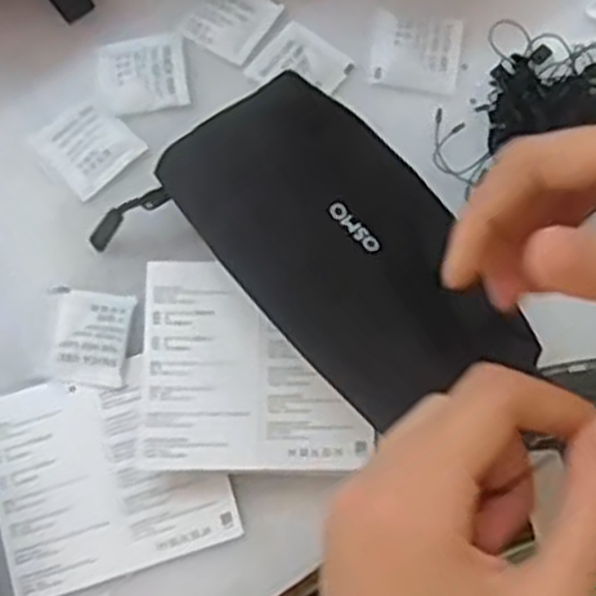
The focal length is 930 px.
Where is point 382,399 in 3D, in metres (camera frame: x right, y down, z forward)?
(0.033, 0.040, 0.366)

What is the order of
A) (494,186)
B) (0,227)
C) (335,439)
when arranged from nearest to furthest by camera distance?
1. (494,186)
2. (335,439)
3. (0,227)

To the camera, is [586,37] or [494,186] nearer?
[494,186]

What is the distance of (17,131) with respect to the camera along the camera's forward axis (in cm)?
45.1

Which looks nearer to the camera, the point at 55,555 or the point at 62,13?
the point at 55,555

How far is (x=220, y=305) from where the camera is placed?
16.32 inches

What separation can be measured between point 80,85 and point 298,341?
17.8cm

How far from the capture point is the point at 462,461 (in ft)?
0.786

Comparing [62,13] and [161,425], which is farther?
[62,13]

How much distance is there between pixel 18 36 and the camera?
463 mm

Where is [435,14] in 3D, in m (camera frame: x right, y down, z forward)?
(0.068, -0.140, 0.454)

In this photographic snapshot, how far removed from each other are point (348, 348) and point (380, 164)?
90mm

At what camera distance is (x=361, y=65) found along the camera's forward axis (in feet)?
1.483

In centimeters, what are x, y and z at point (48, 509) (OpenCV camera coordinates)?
(-10.9, 9.2, 41.6)

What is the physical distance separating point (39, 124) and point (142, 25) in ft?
0.231

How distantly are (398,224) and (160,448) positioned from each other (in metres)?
0.139

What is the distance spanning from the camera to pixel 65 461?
0.420 metres

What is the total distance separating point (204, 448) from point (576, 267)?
213mm

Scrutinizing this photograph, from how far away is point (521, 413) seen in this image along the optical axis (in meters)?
0.250

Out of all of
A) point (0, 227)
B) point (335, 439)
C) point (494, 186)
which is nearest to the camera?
point (494, 186)

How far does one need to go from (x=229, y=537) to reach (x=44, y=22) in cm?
26.5

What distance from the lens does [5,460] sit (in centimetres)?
41.9

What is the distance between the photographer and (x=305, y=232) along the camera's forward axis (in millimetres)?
378
